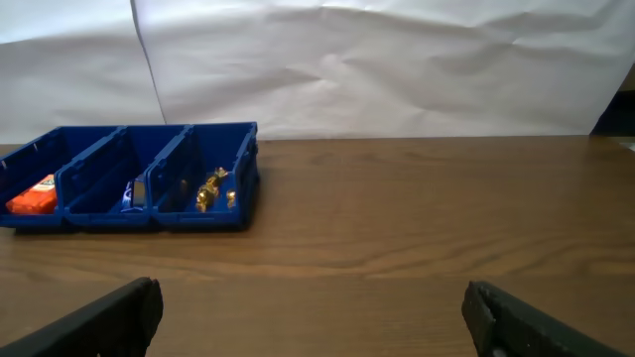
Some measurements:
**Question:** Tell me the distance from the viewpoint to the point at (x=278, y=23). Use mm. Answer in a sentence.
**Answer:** It's 481 mm away.

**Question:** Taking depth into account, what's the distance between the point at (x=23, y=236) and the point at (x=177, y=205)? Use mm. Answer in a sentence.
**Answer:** I get 187 mm.

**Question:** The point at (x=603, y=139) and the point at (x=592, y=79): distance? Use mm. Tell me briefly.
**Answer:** Roughly 120 mm in a straight line.

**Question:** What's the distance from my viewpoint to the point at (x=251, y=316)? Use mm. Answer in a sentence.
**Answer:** Its depth is about 282 mm.

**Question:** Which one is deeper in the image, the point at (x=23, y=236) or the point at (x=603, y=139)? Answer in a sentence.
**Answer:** The point at (x=603, y=139) is farther.

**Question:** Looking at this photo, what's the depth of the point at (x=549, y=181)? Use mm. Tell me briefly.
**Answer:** Maybe 460 mm.

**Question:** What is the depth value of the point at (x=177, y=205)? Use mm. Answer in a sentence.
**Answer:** It's about 392 mm away.

